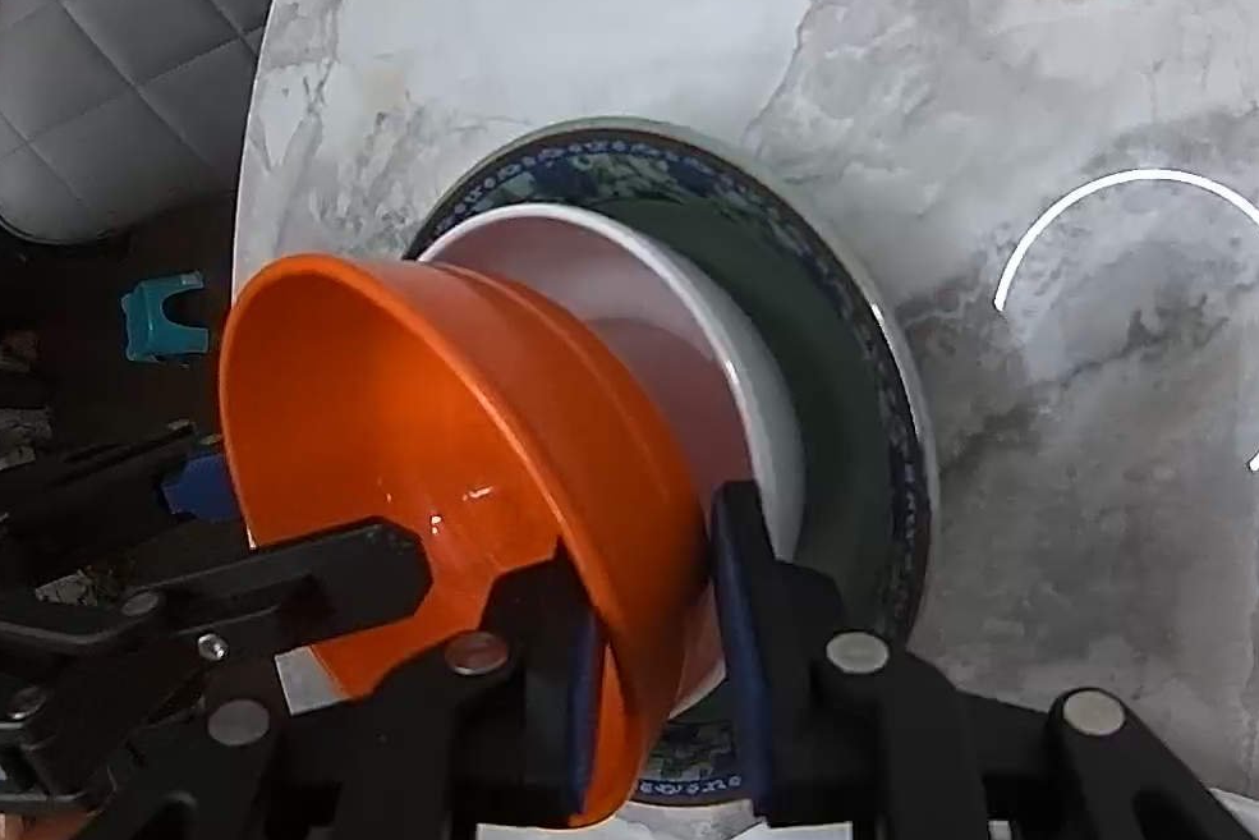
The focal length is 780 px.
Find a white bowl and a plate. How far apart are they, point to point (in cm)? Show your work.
White bowl: at (649, 312), depth ≈ 16.6 cm
Plate: at (841, 365), depth ≈ 13.2 cm
Gap across the image ≈ 3.4 cm
Depth gap = 16.6 - 13.2 = 3.4 cm
Distance = √(gap across the image² + depth gap²) = √(3.4² + 3.4²) = 4.8 cm
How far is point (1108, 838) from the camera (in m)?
0.047
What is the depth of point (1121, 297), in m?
0.143
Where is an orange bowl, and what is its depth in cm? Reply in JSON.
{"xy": [446, 427], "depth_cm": 16.7}
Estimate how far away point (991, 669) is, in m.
0.158
